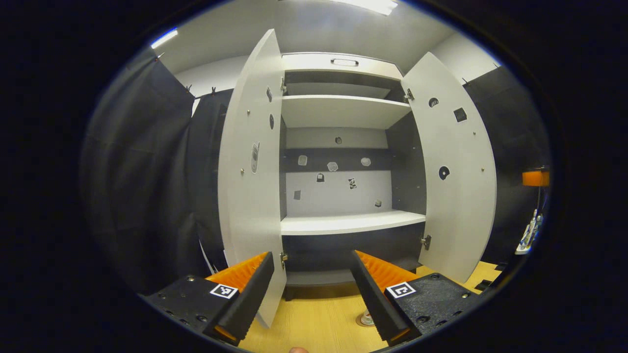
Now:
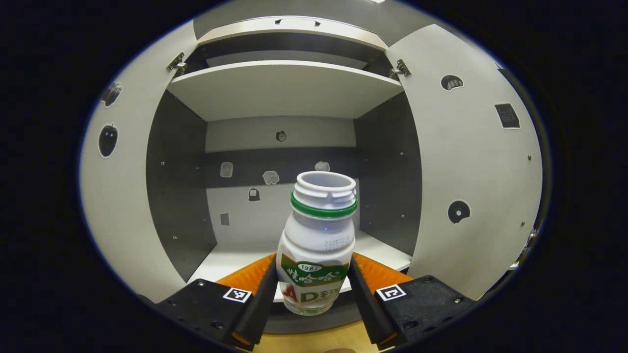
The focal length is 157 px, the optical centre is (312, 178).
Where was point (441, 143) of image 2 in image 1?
[430, 139]
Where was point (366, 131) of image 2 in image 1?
[393, 137]
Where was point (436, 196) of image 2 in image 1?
[432, 169]
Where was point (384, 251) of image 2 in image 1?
[408, 215]
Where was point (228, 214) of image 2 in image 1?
[300, 191]
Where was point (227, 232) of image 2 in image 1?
[298, 204]
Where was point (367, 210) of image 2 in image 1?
[397, 190]
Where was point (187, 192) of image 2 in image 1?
[280, 170]
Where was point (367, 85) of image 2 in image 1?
[390, 108]
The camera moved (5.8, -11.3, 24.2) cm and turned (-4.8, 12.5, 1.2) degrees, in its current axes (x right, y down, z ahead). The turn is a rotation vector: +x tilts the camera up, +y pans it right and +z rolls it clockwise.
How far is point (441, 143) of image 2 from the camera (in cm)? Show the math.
Match in image 1: (430, 139)
Lens distortion: too large to triangulate
Depth by eye ≈ 20.2 cm
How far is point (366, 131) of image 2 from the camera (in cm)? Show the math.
Match in image 1: (393, 137)
Lens distortion: too large to triangulate
Depth by eye ≈ 45.0 cm
